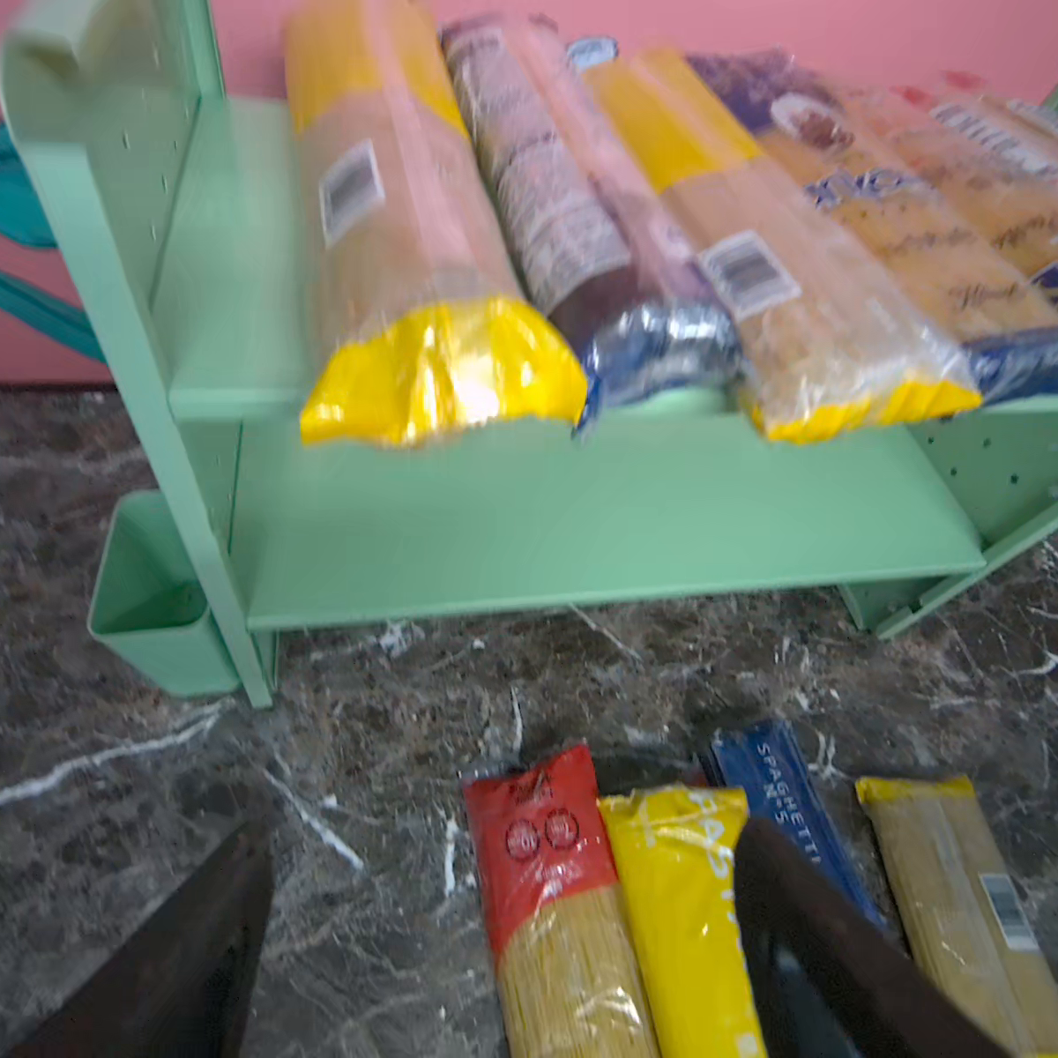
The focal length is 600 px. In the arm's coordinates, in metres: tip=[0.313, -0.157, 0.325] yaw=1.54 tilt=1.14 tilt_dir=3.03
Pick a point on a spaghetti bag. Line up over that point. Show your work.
Spaghetti bag: at (571, 997)
Where the gripper would land: (398, 970)
Gap right in the image ≈ 0.090 m
Gap up in the image ≈ -0.013 m
Image right, in the arm's axes = (cos(yaw), sin(yaw)) = (cos(1.54), sin(1.54)) = (0.031, 1.000)
Image up, in the arm's axes = (-sin(yaw), cos(yaw)) = (-1.000, 0.031)
Move = gap right × image right + gap up × image up = 0.090 × (0.031, 1.000) + (-0.013) × (-1.000, 0.031) = (0.016, 0.090) m
New position = tip + move = (0.313, -0.157) + (0.016, 0.090) = (0.329, -0.067) m
Length of the move = √(0.016² + 0.090²) = 0.091 m
Lined up to begin with (within 0.02 m)? 0.091 ≥ 0.02, so no
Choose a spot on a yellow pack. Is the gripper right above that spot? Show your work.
Yellow pack: at (671, 828)
Where the gripper would land: (398, 970)
Gap right in the image ≈ 0.147 m
Gap up in the image ≈ 0.059 m
Image right, in the arm's axes = (cos(yaw), sin(yaw)) = (cos(1.54), sin(1.54)) = (0.031, 1.000)
Image up, in the arm's axes = (-sin(yaw), cos(yaw)) = (-1.000, 0.031)
Move = gap right × image right + gap up × image up = 0.147 × (0.031, 1.000) + 0.059 × (-1.000, 0.031) = (-0.054, 0.149) m
New position = tip + move = (0.313, -0.157) + (-0.054, 0.149) = (0.259, -0.008) m
Length of the move = √((-0.054)² + 0.149²) = 0.158 m
Lined up (within 0.02 m)? 0.158 ≥ 0.02, so no
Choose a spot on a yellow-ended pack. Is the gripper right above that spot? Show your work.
Yellow-ended pack: at (853, 361)
Where the gripper would land: (398, 970)
Gap right in the image ≈ 0.124 m
Gap up in the image ≈ 0.141 m
Image right, in the arm's axes = (cos(yaw), sin(yaw)) = (cos(1.54), sin(1.54)) = (0.031, 1.000)
Image up, in the arm's axes = (-sin(yaw), cos(yaw)) = (-1.000, 0.031)
Move = gap right × image right + gap up × image up = 0.124 × (0.031, 1.000) + 0.141 × (-1.000, 0.031) = (-0.137, 0.128) m
New position = tip + move = (0.313, -0.157) + (-0.137, 0.128) = (0.176, -0.029) m
Length of the move = √((-0.137)² + 0.128²) = 0.187 m
Lined up (within 0.02 m)? 0.187 ≥ 0.02, so no
